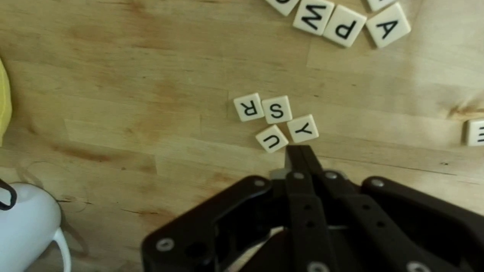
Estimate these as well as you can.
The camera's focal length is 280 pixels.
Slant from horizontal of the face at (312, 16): 1 degree
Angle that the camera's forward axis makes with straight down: 32 degrees
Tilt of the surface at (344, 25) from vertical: 89 degrees
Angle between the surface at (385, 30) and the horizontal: 1 degree
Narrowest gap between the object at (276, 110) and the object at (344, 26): 4.5 cm
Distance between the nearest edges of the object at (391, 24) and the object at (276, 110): 6.2 cm
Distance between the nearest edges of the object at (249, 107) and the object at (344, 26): 5.7 cm
